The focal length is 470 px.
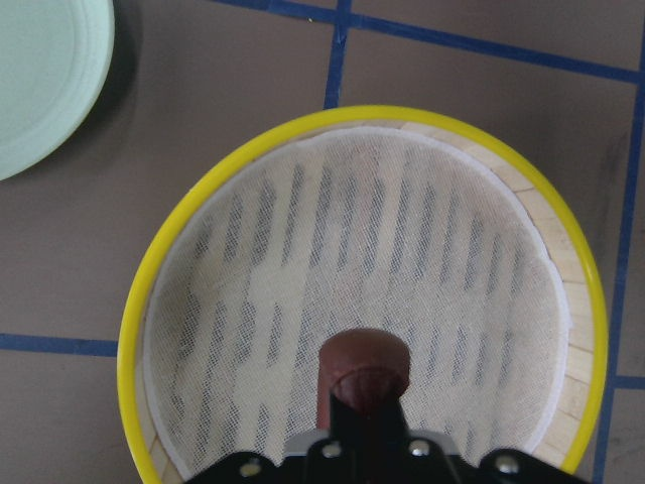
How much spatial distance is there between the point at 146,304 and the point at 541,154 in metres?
0.295

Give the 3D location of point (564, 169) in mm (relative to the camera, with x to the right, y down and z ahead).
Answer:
(180, -54, 352)

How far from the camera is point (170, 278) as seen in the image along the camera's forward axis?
0.686 ft

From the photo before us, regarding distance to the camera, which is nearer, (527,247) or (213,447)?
(213,447)

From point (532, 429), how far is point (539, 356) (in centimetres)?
3.7

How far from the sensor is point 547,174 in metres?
0.349

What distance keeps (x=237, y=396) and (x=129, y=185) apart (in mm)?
158

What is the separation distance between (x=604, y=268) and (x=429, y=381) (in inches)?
8.01

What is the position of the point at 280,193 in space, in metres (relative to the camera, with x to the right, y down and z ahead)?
(-0.022, -0.023, 0.224)

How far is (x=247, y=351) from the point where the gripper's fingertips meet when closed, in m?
0.086

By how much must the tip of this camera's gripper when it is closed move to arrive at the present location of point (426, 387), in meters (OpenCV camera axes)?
(0.040, 0.018, 0.083)

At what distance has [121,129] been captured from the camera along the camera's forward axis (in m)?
0.299

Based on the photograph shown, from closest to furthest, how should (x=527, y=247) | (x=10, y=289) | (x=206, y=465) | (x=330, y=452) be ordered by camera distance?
1. (x=330, y=452)
2. (x=206, y=465)
3. (x=527, y=247)
4. (x=10, y=289)

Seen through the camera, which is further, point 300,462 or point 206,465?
point 206,465

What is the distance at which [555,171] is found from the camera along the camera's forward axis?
35.1 centimetres

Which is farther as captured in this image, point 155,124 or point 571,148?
point 571,148

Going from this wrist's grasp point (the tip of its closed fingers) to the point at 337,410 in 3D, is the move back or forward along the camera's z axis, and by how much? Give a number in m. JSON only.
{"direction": "back", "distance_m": 0.024}

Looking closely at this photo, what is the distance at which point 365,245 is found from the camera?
23.8cm

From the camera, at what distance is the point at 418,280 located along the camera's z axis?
24.3 centimetres

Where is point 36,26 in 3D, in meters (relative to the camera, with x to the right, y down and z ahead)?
(-0.179, -0.133, 0.286)

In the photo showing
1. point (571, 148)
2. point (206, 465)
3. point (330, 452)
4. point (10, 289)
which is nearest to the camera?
point (330, 452)

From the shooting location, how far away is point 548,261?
240 mm

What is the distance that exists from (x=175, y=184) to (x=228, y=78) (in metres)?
0.079

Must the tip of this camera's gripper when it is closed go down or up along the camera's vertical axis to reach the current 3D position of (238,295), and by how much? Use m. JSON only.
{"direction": "up", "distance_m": 0.032}

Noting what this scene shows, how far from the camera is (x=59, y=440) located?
0.296 meters

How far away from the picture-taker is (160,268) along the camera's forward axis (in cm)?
19.9

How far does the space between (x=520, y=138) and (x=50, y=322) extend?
13.64 inches
